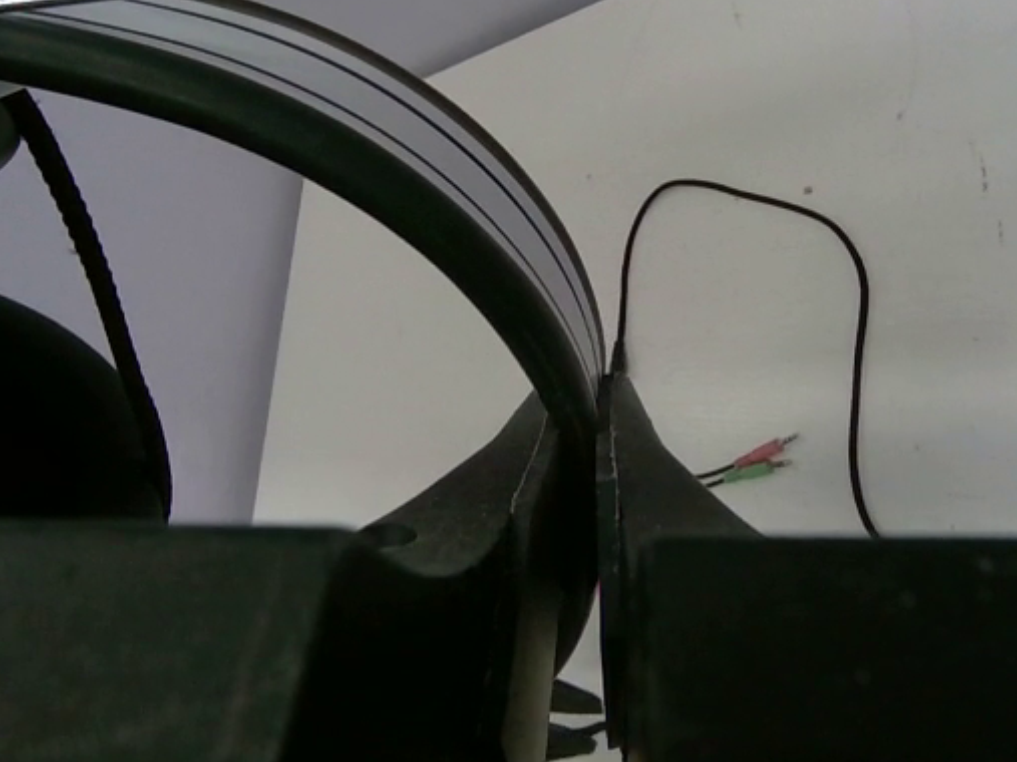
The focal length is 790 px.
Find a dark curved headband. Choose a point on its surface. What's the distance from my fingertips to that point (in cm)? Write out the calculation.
Where the fingertips would meet: pixel (588, 388), depth ≈ 14.9 cm
Dark curved headband: pixel (235, 69), depth ≈ 9.5 cm
Forward = object depth − fingertip depth = 9.5 − 14.9 = -5.4 cm
Right of the fingertips ≈ -4.1 cm
Down from the fingertips ≈ -4.5 cm
Straight-line distance = √(forward² + right² + down²) = √((-5.4)² + (-4.1)² + (-4.5)²) = 8.1 cm
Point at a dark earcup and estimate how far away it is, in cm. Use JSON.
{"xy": [63, 454], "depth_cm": 15.7}
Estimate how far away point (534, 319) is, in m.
0.107
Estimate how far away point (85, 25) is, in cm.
9.2
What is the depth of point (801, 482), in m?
0.486
